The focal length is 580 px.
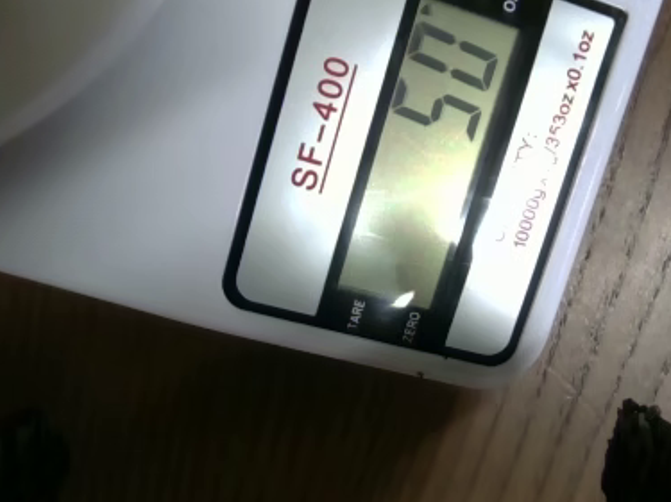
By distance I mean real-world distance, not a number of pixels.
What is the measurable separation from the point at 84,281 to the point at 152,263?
1.2 cm

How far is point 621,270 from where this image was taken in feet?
0.407

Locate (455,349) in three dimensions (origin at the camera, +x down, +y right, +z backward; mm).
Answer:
(18, 22, -108)

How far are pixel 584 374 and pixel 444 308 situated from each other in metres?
0.044

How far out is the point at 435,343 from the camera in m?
0.108

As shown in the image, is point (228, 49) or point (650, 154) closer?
point (228, 49)

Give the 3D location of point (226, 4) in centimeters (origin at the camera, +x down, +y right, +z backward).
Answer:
(-4.0, -1.7, -9.2)

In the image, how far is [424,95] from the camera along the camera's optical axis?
0.326 ft

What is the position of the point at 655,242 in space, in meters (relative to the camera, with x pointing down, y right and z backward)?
(-0.002, 0.069, -0.123)

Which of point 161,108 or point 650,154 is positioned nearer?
point 161,108

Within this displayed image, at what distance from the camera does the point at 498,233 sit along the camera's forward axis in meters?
0.105

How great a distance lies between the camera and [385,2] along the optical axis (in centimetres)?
9.6

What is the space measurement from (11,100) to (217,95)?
1.19 inches

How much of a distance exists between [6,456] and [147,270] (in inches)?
1.35

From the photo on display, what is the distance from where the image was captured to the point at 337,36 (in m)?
0.096

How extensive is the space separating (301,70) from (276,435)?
78 mm

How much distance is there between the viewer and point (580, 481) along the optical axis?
131 millimetres

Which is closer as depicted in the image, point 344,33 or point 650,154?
point 344,33

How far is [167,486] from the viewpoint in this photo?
130 millimetres

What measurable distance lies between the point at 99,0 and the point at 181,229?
3.7 centimetres

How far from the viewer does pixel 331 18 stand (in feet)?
0.311
